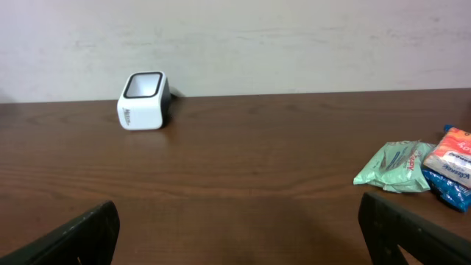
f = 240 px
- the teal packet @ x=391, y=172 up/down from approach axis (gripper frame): 4.2 inches down
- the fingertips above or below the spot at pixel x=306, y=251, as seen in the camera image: above
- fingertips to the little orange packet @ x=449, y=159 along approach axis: 7.0 inches
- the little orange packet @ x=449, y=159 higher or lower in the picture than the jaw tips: higher
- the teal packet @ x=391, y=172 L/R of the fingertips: right
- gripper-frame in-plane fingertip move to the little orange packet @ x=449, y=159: 10.3 inches right, then 3.1 inches down
